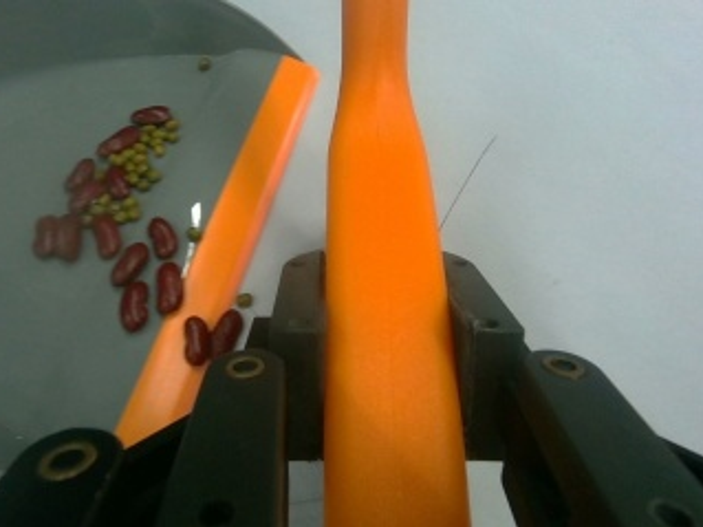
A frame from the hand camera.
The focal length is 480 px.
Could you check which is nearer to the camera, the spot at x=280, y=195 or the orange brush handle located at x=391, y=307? The orange brush handle located at x=391, y=307.
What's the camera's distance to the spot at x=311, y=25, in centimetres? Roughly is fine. 22 cm.
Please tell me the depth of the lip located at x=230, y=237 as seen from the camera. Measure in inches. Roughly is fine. 6 in.
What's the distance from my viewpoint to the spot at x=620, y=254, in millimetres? 176 mm.
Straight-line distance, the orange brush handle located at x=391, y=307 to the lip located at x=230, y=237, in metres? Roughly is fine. 0.09 m.
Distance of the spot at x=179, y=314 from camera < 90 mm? No.
